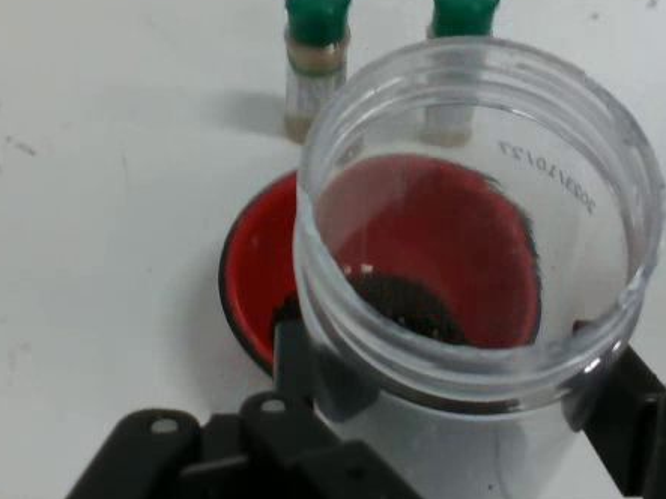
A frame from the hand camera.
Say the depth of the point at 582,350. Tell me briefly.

Somewhere near 15.5 cm.

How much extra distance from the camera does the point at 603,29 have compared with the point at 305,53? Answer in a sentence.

The gap is 13.4 cm.

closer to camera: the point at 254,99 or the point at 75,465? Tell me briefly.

Should be the point at 75,465.

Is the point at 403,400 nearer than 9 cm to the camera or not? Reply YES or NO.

NO

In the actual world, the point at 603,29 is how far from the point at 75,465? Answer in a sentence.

They're about 44.9 cm apart.

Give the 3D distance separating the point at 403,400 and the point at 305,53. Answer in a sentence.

The distance is about 36.6 cm.

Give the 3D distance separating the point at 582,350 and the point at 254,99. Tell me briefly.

Roughly 44.8 cm in a straight line.

